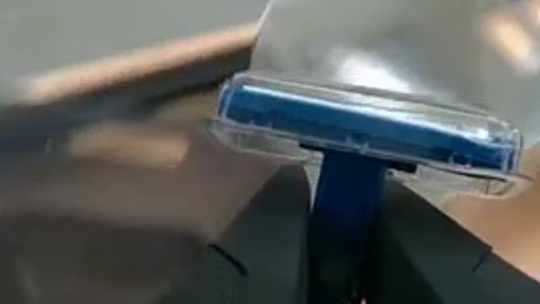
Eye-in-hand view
Question: Is point [72, 245] more remote from the camera than the blue razor at [364, 126]?
Answer: yes

Question: Is point [316, 227] more remote from the camera than point [181, 259]?
Answer: no

Question: If I'm looking through this camera, how far away is point [435, 215]? In cm, please. Say it as you would aloud.
Answer: nine centimetres

